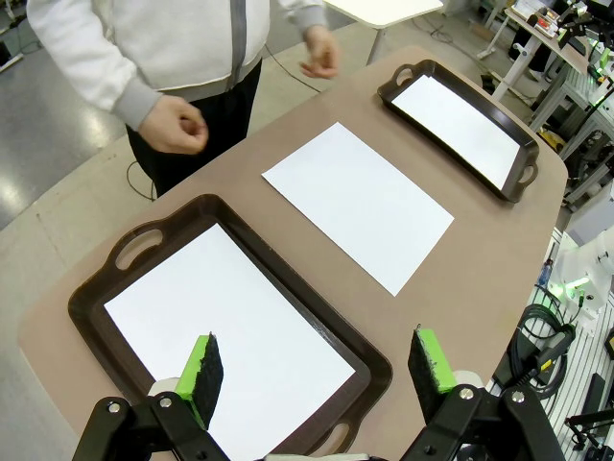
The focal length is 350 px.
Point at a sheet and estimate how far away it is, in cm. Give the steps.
Position in the image: (382, 220)
Opposite edges: (302, 146), (424, 257)
Size in pixels = √((424 − 302)² + (257 − 146)²) = 165 px
True size ≈ 29.3 cm
Distance = focal length × true size / size in pixels = 350 × 29.3 / 165 = 62.2 cm
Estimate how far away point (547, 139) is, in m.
1.854
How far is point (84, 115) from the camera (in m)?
1.649
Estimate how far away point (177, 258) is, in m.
0.484
